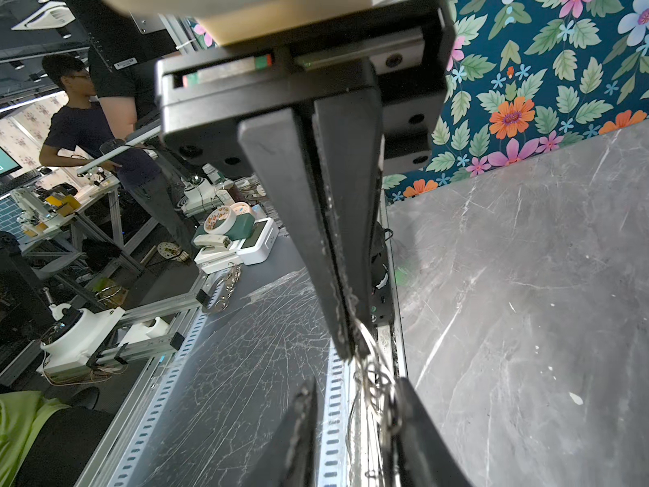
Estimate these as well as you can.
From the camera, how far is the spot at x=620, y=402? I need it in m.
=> roughly 0.266m
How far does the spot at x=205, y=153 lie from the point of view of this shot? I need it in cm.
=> roughly 9.9cm
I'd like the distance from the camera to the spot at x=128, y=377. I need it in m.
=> roughly 0.695m
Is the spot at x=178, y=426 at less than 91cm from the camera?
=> yep
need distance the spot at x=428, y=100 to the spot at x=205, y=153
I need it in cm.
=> roughly 8.2cm
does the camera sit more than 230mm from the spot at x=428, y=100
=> nope
